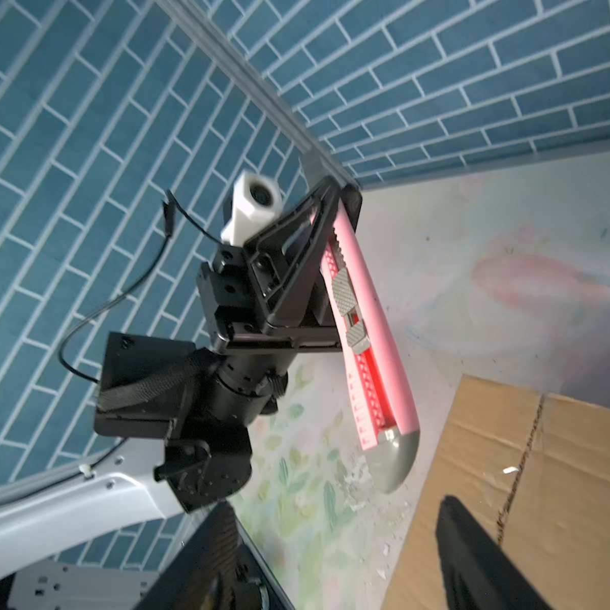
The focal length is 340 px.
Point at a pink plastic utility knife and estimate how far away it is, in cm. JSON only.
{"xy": [382, 401], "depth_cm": 15.7}
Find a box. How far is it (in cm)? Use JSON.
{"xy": [568, 477], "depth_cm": 20.7}
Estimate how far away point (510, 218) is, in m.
0.51
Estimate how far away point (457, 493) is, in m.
0.25
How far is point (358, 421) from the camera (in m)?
0.17
